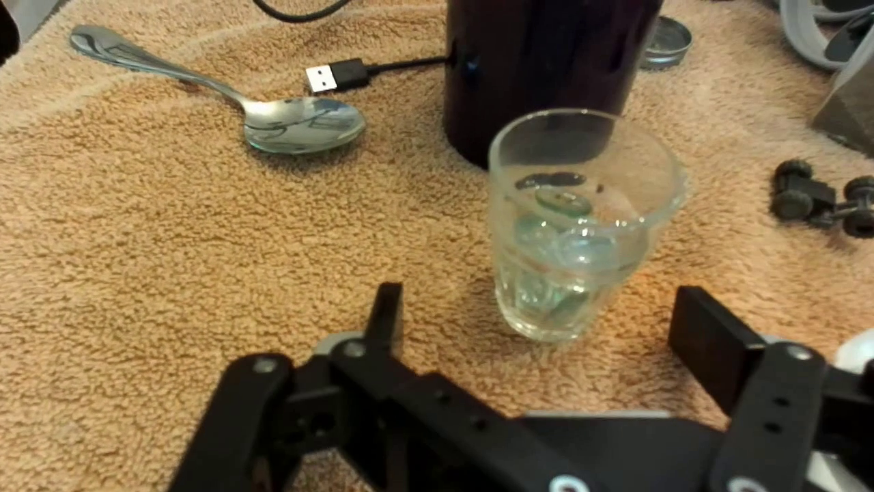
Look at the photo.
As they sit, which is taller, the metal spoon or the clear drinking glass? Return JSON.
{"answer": "clear drinking glass"}
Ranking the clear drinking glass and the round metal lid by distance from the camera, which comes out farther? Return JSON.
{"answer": "round metal lid"}
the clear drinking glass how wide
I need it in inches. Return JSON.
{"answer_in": 2}
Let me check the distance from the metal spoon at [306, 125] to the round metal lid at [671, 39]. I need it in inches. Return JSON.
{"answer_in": 8}
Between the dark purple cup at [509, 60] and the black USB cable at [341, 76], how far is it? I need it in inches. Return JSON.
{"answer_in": 4}
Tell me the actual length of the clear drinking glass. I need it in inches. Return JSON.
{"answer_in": 3}
